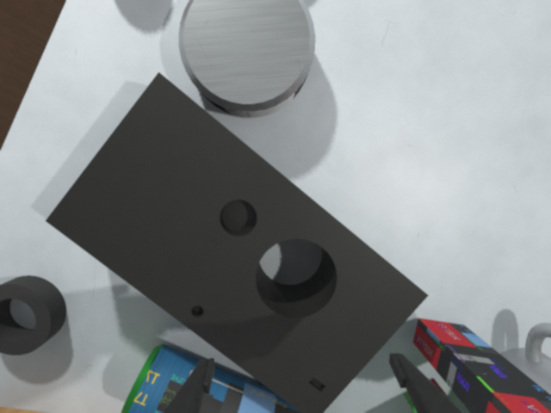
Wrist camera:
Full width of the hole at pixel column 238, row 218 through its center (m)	0.022
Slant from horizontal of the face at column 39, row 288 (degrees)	89
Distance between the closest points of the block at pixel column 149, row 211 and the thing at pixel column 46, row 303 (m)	0.067
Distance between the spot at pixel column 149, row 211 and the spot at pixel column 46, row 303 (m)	0.121
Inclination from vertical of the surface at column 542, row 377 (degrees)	1
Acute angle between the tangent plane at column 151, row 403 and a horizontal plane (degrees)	17
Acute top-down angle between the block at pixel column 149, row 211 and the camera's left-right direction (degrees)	39
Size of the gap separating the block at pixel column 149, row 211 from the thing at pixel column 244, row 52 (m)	0.007
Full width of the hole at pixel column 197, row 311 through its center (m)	0.007
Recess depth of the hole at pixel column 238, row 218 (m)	0.010
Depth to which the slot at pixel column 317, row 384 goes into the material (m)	0.003
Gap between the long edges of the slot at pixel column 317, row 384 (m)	0.005
